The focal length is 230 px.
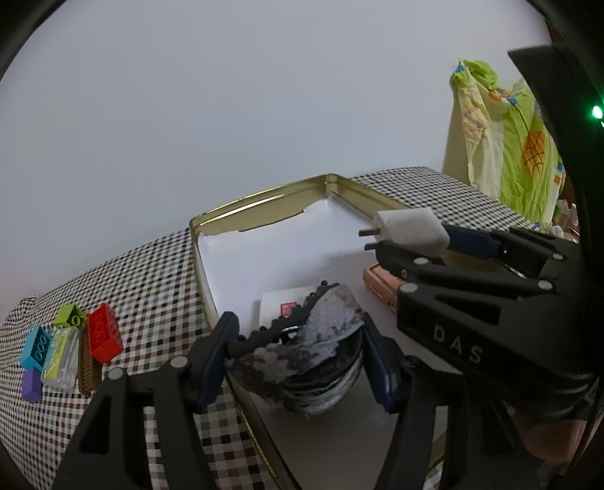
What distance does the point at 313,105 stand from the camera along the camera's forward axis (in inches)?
12.45

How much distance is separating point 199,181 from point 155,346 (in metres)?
0.250

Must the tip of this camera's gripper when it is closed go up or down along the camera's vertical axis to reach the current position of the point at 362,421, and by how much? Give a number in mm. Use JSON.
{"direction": "down", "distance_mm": 67}

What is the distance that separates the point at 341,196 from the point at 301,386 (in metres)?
0.266

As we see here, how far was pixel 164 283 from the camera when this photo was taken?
242 millimetres

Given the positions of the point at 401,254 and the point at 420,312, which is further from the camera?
the point at 401,254

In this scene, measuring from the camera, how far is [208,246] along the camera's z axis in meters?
0.255

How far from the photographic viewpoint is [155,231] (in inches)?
13.15

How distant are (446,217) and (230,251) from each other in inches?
11.62

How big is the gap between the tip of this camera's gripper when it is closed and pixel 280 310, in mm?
25

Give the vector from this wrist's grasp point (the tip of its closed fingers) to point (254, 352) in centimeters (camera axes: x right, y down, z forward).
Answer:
(-1.6, 0.4, -4.4)

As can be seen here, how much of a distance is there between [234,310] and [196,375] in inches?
4.94

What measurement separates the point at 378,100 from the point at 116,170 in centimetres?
46.4

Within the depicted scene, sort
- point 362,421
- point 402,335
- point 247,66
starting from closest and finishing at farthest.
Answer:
point 362,421
point 402,335
point 247,66

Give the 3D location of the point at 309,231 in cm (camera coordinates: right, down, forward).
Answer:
(1.6, -3.0, 27.4)

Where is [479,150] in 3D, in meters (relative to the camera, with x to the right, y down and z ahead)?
(0.436, -0.253, 0.380)

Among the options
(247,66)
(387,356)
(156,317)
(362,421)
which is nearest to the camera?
(387,356)

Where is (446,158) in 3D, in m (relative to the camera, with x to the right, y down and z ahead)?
(0.398, -0.260, 0.483)

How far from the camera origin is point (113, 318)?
0.188 m

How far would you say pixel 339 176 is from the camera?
28.7 centimetres

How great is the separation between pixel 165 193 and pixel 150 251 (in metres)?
0.093

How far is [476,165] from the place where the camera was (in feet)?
1.317

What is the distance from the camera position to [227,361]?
8.9cm

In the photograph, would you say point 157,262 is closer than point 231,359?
No

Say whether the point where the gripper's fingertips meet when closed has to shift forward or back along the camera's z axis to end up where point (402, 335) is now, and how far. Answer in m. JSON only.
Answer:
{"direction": "forward", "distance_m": 0.023}

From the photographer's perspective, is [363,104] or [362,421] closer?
[362,421]

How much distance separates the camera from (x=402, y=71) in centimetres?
31.4
